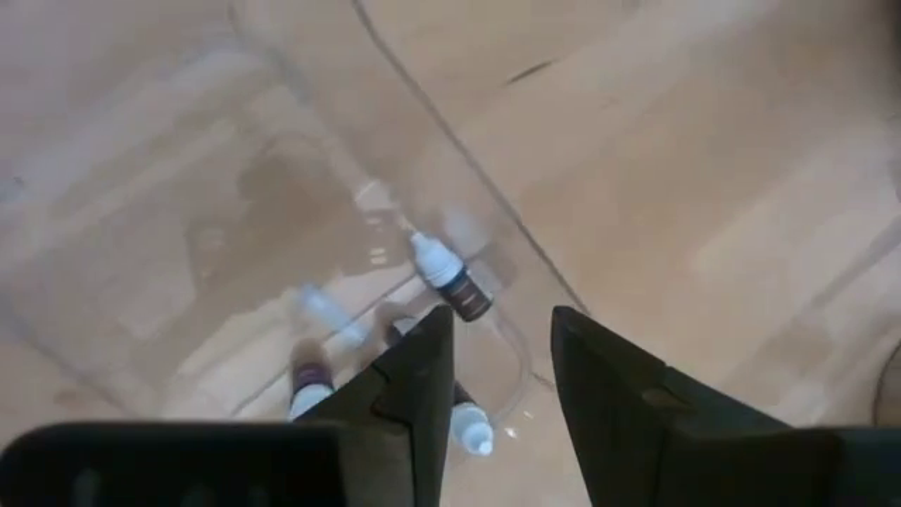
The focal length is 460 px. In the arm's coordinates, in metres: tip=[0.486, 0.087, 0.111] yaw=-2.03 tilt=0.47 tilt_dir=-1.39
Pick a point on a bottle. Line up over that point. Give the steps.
Bottle: pixel (442, 268)
Spot straight below the gripper: (384, 274)
Gap right in the picture ≈ 0.023 m
Gap up in the picture ≈ 0.003 m
Picture right, in the arm's axes = (cos(yaw), sin(yaw)) = (cos(-2.03), sin(-2.03)) = (-0.443, -0.896)
Picture up, in the arm's axes = (-sin(yaw), cos(yaw)) = (0.896, -0.443)
Move = gap right * picture right + gap up * picture up = 0.023 * (-0.443, -0.896) + 0.003 * (0.896, -0.443) = (-0.008, -0.022) m
Target = tip + move = (0.486, 0.087) + (-0.008, -0.022) = (0.478, 0.065) m
Length of the move = sqrt((-0.008)^2 + (-0.022)^2) = 0.023 m
Lined up to begin with (within 0.02 m)? 0.023 >= 0.02, so no
